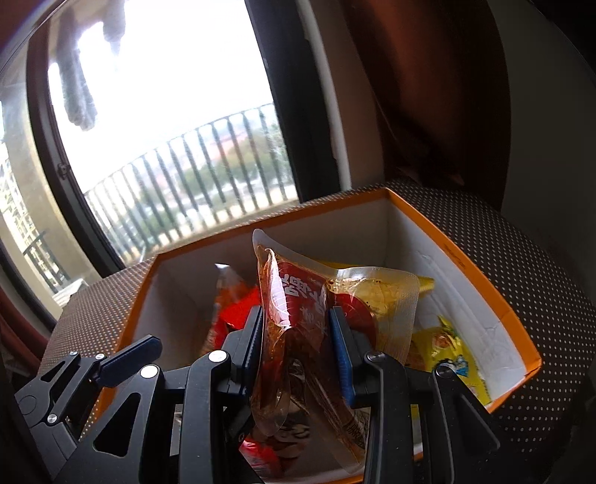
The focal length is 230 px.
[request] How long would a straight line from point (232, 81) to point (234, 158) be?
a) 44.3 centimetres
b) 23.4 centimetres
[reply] b
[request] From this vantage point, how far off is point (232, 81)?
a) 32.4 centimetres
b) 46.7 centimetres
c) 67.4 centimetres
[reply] b
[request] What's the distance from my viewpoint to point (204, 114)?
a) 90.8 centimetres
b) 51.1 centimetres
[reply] b
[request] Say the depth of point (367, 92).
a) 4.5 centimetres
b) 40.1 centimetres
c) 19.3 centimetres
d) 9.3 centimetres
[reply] b
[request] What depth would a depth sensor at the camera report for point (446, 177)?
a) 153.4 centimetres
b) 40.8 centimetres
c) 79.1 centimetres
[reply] b
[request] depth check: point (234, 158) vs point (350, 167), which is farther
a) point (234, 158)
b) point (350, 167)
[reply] a
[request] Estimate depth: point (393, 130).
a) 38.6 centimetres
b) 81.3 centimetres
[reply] a
